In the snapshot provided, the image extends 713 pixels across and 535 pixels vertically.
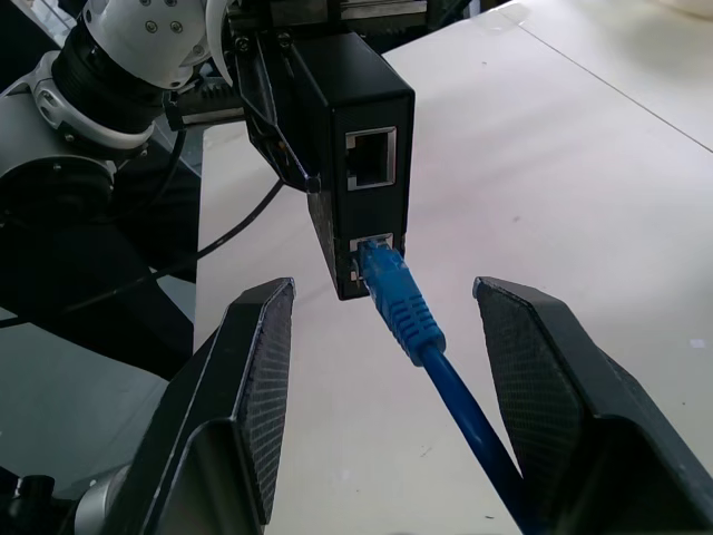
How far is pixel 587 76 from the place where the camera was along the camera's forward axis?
0.376 metres

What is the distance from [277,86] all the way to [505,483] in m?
0.109

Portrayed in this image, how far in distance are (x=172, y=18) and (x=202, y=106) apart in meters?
0.067

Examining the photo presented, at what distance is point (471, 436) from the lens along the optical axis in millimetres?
74

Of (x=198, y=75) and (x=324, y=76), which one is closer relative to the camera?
(x=324, y=76)

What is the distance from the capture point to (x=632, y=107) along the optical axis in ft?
1.095

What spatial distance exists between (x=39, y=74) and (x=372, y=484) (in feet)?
0.850

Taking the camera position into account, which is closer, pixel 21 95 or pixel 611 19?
pixel 21 95

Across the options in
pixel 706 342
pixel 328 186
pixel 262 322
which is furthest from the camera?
pixel 706 342

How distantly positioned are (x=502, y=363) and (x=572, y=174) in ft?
0.872

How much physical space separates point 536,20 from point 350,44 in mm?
444

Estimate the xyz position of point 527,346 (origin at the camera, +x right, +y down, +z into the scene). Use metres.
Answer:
(0.031, 0.014, 0.076)

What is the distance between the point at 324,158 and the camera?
0.351ft

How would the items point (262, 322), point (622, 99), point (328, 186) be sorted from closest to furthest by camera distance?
point (262, 322) → point (328, 186) → point (622, 99)

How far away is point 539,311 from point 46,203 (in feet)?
0.831

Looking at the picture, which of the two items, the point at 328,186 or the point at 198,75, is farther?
the point at 198,75

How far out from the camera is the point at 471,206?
31.7cm

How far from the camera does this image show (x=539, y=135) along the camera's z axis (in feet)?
1.143

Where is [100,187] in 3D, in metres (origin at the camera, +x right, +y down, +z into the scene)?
(-0.138, -0.044, 0.242)

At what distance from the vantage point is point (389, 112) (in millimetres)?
100

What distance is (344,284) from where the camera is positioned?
0.127 meters

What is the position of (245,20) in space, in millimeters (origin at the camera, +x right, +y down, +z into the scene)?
(-32, -76, 134)

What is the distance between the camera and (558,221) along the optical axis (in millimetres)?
285
